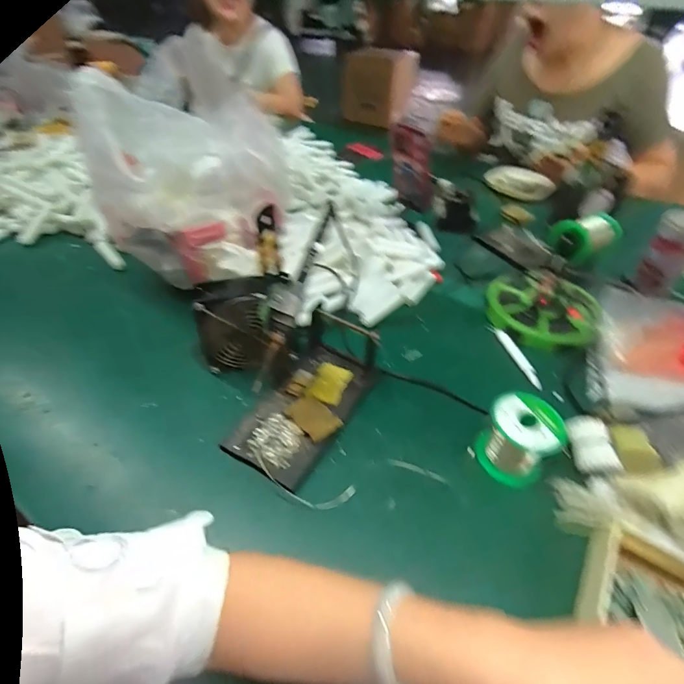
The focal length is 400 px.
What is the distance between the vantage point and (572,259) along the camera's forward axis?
624 millimetres

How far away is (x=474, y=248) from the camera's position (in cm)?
76.9

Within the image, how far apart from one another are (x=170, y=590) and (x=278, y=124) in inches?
48.00

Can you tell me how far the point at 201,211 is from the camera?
0.558m

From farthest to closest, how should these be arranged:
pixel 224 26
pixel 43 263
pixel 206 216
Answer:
pixel 224 26
pixel 43 263
pixel 206 216

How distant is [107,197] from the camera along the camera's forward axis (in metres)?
0.486

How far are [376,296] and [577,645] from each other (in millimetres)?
484

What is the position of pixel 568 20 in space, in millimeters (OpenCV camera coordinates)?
(422, -600, 744)

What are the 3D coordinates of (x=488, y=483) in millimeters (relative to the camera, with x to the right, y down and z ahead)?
(155, 151, 424)

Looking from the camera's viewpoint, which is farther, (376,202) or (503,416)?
(376,202)

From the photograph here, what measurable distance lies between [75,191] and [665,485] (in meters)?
0.895

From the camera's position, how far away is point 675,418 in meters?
0.453

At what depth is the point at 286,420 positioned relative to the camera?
1.495ft

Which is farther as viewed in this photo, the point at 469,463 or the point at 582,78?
the point at 582,78

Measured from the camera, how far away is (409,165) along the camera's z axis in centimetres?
72.6

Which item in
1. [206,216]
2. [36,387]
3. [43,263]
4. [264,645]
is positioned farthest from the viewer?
[36,387]

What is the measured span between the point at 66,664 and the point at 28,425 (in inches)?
32.28

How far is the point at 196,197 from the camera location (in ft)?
1.789

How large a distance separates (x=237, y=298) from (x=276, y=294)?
0.287 feet

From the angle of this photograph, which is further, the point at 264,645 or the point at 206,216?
the point at 206,216

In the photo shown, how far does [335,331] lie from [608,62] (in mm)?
842

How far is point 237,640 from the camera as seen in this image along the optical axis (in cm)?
27.4

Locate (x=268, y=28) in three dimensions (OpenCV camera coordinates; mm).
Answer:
(-186, -799, 1016)
